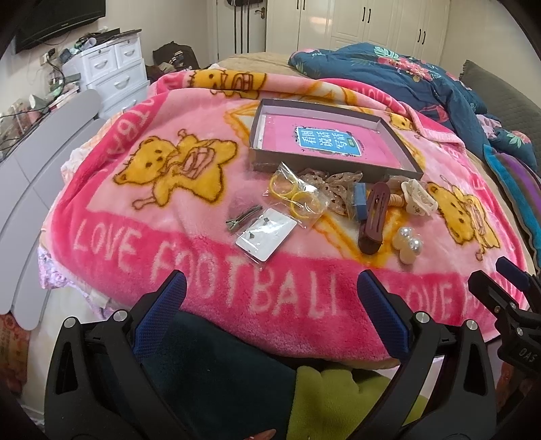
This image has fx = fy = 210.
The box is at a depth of thirty-nine centimetres.
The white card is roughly four centimetres across.
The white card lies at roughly twenty-two centimetres from the camera.
